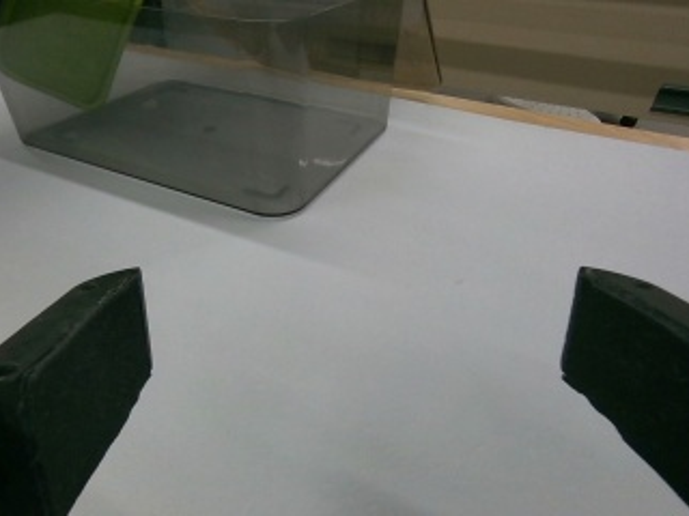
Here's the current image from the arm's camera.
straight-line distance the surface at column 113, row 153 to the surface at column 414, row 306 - 20.2 cm
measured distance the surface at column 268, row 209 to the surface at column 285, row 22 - 9.1 cm
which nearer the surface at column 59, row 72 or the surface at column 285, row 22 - the surface at column 285, row 22
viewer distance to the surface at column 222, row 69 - 21.0 cm
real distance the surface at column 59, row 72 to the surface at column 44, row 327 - 24.8 cm
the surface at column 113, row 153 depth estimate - 27.3 cm
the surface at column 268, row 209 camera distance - 24.6 cm
